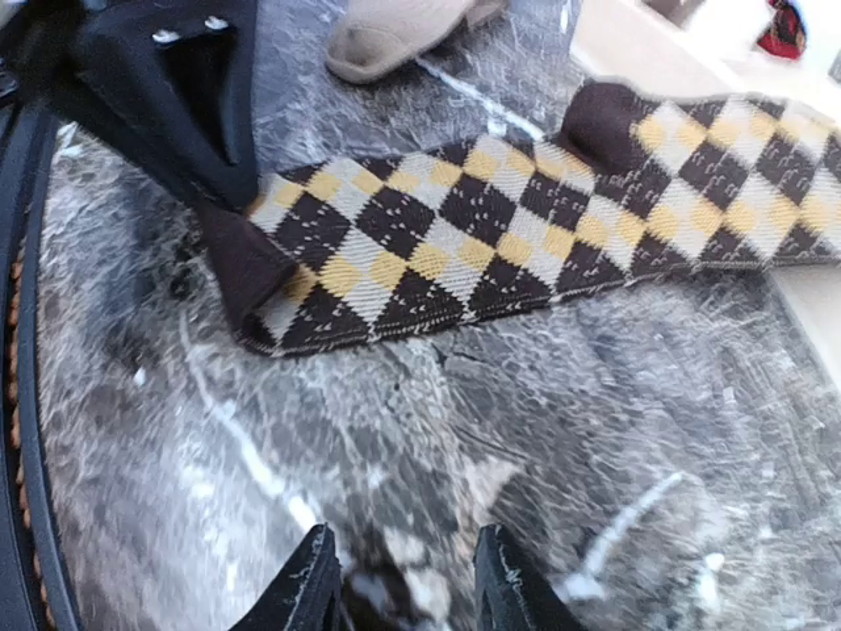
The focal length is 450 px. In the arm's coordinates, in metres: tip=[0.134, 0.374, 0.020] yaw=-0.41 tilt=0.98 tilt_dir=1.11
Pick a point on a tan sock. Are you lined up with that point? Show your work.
Tan sock: at (381, 33)
Going straight down, the gripper lands at: (406, 546)
Offset right in the image ~ -0.012 m
Offset up in the image ~ 0.200 m
Image right, in the arm's axes = (cos(yaw), sin(yaw)) = (cos(-0.41), sin(-0.41)) = (0.917, -0.399)
Image up, in the arm's axes = (-sin(yaw), cos(yaw)) = (0.399, 0.917)
Move = offset right * image right + offset up * image up = -0.012 * (0.917, -0.399) + 0.200 * (0.399, 0.917) = (0.069, 0.188) m
New position = tip + move = (0.134, 0.374) + (0.069, 0.188) = (0.203, 0.562) m
Distance to move = sqrt(0.069**2 + 0.188**2) = 0.200 m
Lined up (within 0.02 m)? 0.200 >= 0.02, so no
